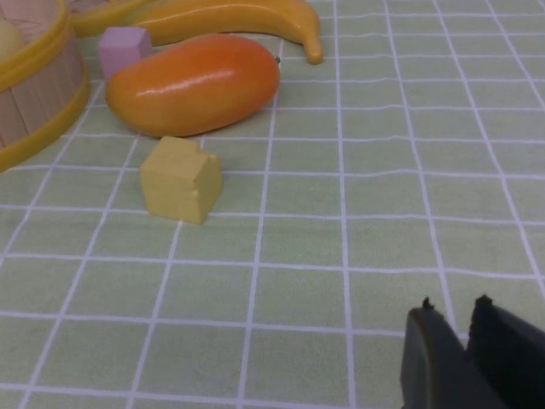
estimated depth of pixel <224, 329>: 263 mm.
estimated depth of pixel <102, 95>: 433 mm.
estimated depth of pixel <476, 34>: 482 mm.
